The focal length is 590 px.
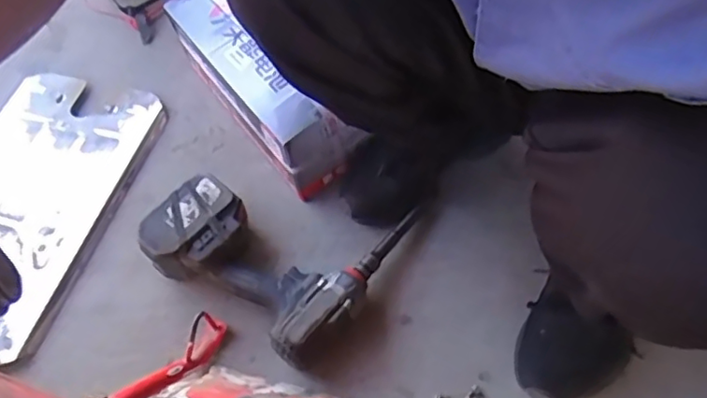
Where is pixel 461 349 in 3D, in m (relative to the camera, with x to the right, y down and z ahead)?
(0.121, 0.169, 0.662)

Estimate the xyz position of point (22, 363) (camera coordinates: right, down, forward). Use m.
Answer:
(-0.387, 0.193, 0.690)

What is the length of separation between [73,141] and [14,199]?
4.49 inches

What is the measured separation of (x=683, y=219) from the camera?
0.284m

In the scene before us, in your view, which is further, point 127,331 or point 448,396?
point 127,331

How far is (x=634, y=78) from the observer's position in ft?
0.689

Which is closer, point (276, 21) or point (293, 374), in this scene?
point (276, 21)

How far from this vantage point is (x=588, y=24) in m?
0.219

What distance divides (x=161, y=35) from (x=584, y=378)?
0.806 meters

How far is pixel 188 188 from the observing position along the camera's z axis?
2.321ft

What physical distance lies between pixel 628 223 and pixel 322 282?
0.415 metres

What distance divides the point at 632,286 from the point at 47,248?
70.6cm

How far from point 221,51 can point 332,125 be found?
185mm

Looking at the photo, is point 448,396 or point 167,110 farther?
point 167,110

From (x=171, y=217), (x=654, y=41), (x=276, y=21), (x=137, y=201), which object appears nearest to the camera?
(x=654, y=41)

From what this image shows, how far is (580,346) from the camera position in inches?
23.57

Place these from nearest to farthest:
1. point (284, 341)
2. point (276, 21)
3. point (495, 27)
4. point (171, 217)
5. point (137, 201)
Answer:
1. point (495, 27)
2. point (276, 21)
3. point (284, 341)
4. point (171, 217)
5. point (137, 201)

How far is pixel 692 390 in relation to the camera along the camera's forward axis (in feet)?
1.959

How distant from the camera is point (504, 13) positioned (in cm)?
26.4

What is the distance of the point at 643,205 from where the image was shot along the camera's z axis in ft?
0.937

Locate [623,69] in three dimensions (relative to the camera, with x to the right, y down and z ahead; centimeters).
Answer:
(9.7, -4.6, 21.2)

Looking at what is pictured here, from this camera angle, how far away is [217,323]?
26.84 inches

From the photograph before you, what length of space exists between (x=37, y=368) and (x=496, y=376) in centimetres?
52.1
